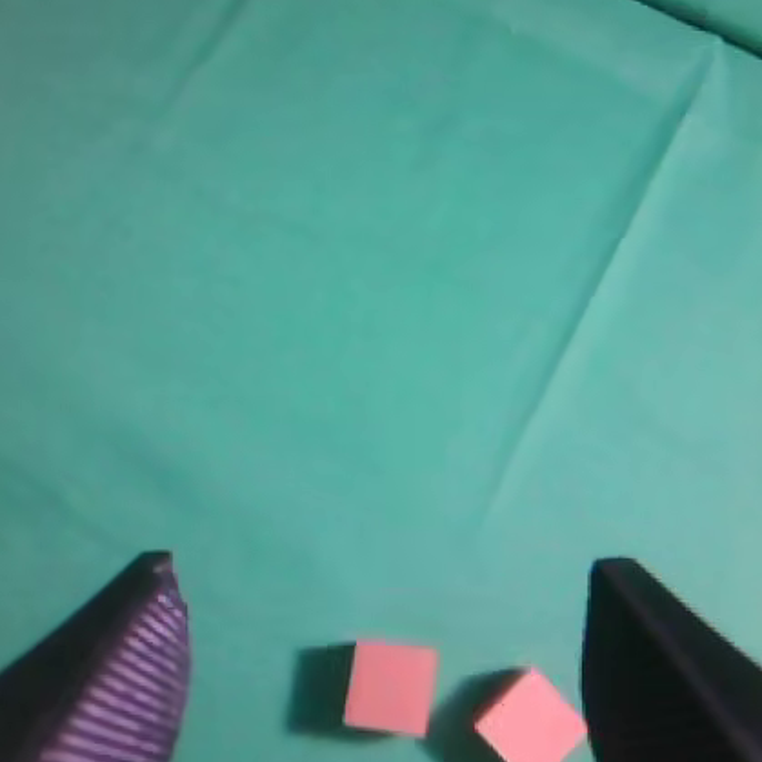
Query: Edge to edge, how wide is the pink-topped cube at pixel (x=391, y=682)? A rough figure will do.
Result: Approximately 0.03 metres
